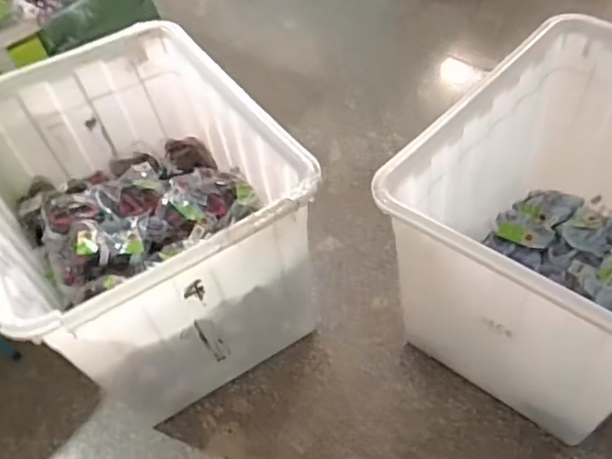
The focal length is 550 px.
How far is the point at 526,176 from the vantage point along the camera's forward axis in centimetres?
189.6

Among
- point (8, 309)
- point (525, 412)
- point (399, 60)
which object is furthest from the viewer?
point (399, 60)

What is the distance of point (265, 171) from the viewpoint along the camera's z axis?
1.55 m

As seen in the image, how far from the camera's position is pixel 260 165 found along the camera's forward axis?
1574mm

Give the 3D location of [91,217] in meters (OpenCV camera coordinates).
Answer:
(-0.615, -0.021, 1.707)

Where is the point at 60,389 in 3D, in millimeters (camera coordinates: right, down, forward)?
(-763, 510, 1771)

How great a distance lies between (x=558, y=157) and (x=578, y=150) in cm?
7.0

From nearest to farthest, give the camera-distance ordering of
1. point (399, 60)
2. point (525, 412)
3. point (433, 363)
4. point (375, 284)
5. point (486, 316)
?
point (486, 316)
point (525, 412)
point (433, 363)
point (375, 284)
point (399, 60)

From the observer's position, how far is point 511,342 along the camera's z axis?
128.7cm

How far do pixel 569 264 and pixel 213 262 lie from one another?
1139 mm

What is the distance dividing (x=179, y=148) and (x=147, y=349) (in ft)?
2.73

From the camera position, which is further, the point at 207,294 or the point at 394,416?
the point at 394,416

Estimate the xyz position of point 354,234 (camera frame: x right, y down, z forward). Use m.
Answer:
(0.187, 0.025, 2.051)

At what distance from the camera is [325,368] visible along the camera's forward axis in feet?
5.57

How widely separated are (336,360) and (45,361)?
94.3 cm

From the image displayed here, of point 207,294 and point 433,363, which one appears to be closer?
point 207,294

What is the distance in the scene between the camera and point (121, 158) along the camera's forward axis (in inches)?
78.96

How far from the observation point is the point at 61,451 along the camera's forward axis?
5.336 ft

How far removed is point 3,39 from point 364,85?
1.46 metres

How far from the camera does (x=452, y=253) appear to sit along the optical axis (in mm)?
1215

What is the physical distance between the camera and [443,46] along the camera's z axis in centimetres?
271.3

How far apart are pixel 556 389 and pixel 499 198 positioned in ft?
2.33

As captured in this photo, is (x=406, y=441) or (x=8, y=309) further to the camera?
(x=406, y=441)
